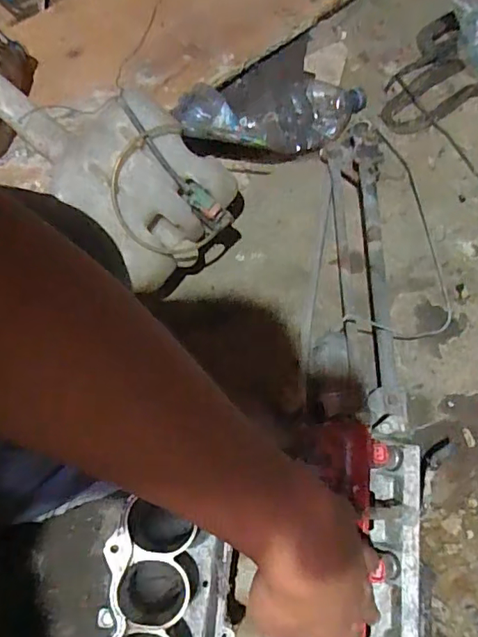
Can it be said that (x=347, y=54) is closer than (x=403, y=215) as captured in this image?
No

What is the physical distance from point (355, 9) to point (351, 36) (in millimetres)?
68

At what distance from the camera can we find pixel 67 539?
61.1 centimetres

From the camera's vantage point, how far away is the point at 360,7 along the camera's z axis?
848mm

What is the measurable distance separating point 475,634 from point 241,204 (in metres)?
0.618

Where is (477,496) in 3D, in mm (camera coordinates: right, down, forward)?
(298, 224, 628)

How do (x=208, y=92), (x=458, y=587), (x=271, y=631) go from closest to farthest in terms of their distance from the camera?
(x=271, y=631) < (x=458, y=587) < (x=208, y=92)

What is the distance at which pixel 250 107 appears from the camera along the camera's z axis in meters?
0.734

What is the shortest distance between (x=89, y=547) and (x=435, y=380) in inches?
19.73

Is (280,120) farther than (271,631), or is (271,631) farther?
(280,120)

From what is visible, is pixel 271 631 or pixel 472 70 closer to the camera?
pixel 271 631

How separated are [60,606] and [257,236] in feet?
1.809

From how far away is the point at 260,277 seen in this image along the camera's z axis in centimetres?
71.6

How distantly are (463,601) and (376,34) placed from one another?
2.733ft

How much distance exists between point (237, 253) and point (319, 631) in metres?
0.530

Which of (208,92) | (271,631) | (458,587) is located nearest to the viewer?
(271,631)

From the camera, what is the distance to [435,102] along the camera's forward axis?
791 millimetres

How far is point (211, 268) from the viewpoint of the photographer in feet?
2.349

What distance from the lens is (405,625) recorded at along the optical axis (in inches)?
16.51

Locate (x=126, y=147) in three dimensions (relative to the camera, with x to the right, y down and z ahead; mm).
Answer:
(-135, -205, 591)

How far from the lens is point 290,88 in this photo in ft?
2.455

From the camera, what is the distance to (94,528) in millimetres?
624

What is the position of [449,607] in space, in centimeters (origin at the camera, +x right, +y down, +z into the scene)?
(24.7, 34.0, 58.7)
